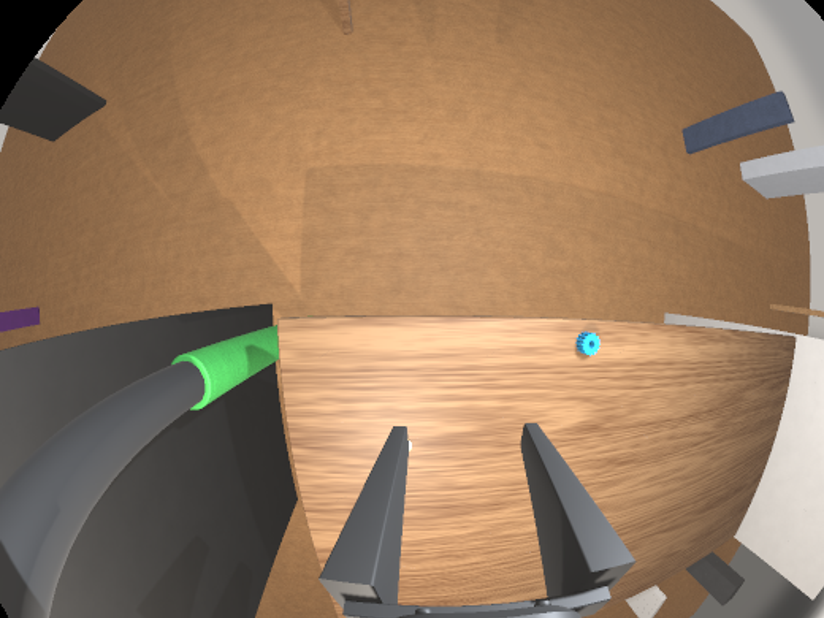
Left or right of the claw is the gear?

right

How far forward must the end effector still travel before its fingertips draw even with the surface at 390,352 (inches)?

~10.5 inches

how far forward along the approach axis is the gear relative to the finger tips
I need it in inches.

~11.5 inches

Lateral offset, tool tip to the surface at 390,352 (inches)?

left 3.4 inches

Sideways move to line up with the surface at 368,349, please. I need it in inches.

left 4.6 inches

